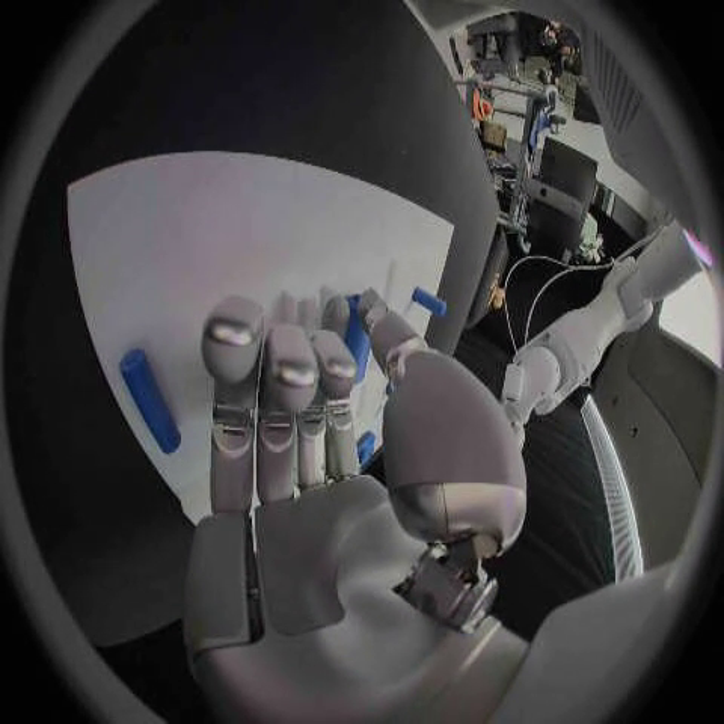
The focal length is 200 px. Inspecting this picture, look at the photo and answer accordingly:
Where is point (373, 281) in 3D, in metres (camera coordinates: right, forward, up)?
(0.015, 0.178, 0.058)

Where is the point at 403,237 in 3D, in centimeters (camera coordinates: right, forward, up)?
(4.7, 18.4, 9.8)

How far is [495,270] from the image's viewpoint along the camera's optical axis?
1.223 metres

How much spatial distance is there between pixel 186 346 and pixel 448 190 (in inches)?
12.05

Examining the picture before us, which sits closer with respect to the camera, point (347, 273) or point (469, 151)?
point (347, 273)

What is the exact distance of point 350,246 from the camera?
0.469ft

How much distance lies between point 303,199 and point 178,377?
0.110 m

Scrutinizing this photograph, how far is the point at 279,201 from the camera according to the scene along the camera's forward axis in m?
0.093

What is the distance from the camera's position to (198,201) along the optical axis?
0.212 ft

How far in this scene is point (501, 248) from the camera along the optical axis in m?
1.119

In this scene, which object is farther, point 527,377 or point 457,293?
point 457,293

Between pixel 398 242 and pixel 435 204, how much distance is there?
0.283 ft

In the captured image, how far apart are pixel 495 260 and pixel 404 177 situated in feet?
4.558

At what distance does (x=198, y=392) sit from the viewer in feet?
0.332

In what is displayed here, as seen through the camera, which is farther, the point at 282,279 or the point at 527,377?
the point at 527,377

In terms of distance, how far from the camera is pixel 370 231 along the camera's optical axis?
0.491 ft

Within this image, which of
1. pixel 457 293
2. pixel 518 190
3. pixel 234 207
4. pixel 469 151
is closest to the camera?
pixel 234 207

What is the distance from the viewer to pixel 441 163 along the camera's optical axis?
0.597 ft

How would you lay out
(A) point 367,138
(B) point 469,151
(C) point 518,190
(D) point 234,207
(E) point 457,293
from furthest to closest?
(C) point 518,190
(E) point 457,293
(B) point 469,151
(A) point 367,138
(D) point 234,207

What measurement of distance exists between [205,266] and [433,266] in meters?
0.265

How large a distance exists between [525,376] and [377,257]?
323 mm

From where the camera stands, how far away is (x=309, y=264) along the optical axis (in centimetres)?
12.5

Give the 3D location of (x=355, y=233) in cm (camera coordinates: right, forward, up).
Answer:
(-0.1, 14.0, 7.6)
